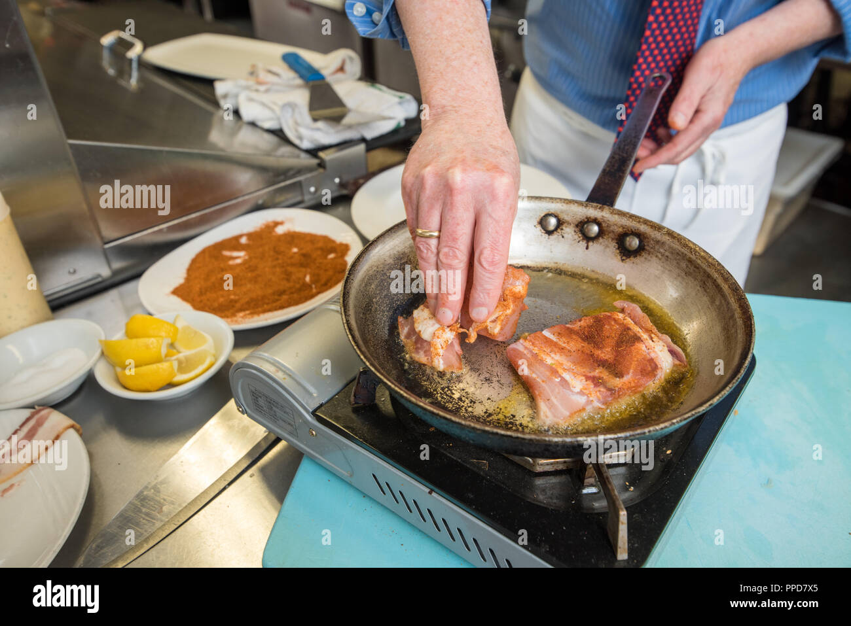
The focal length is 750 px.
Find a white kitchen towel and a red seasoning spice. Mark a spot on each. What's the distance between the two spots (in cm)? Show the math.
White kitchen towel: at (292, 98), depth ≈ 90.8 cm
Red seasoning spice: at (263, 272), depth ≈ 74.3 cm
Difference in the image plane ≈ 22.1 cm
Depth difference = 90.8 - 74.3 = 16.5 cm
Straight-line distance = sqrt(difference in the image plane^2 + depth difference^2) = sqrt(22.1^2 + 16.5^2) = 27.6 cm
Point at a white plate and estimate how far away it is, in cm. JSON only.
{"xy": [392, 209], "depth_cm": 80.8}
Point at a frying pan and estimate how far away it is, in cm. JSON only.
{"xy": [561, 295], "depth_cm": 63.1}
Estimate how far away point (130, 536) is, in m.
0.548
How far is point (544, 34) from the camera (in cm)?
79.5
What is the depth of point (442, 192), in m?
0.509
